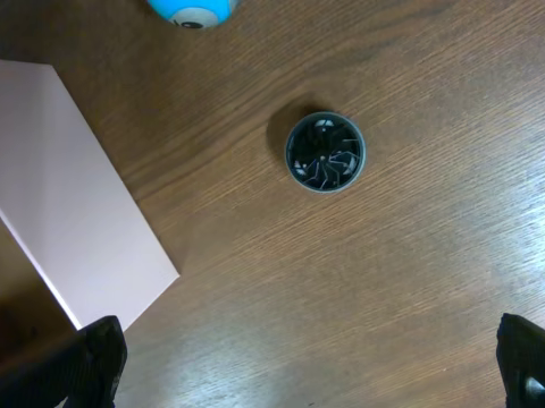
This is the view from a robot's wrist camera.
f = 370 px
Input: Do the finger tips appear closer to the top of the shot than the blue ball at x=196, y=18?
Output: no
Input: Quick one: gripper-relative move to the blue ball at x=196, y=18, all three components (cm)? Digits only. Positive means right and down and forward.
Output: (-6.0, -8.0, 16.1)
